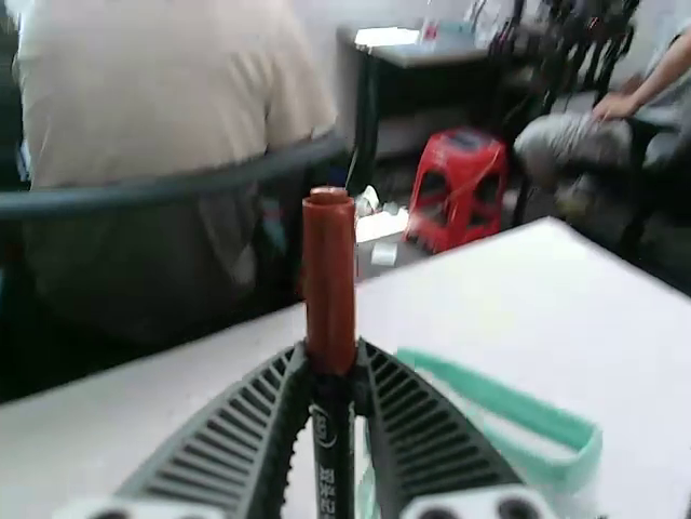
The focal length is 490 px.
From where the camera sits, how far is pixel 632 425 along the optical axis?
452 mm

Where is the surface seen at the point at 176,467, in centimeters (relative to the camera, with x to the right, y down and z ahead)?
(-3.0, 3.6, 8.6)

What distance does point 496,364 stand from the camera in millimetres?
511

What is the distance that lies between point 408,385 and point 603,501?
0.386 meters

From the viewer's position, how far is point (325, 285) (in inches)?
4.52

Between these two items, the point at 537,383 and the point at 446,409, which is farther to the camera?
the point at 537,383

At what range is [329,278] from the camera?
4.49 inches

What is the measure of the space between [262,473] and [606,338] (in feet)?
1.782

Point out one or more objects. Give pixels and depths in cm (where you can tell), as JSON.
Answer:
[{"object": "dark desk", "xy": [432, 55]}, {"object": "office chair", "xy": [163, 189], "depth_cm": 50.5}, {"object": "red plastic stool", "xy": [459, 184]}]

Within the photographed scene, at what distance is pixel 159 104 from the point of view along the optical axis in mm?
529

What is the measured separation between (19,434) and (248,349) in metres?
0.228

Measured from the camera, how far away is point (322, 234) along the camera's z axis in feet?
0.364

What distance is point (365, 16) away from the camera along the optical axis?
2.114 m

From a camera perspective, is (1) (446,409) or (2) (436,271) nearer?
(1) (446,409)

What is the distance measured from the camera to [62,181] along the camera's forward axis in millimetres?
535

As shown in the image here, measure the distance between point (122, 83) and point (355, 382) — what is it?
0.506 m

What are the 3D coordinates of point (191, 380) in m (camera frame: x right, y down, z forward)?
(-0.161, 0.123, 0.511)

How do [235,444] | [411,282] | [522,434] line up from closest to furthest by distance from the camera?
[235,444], [522,434], [411,282]
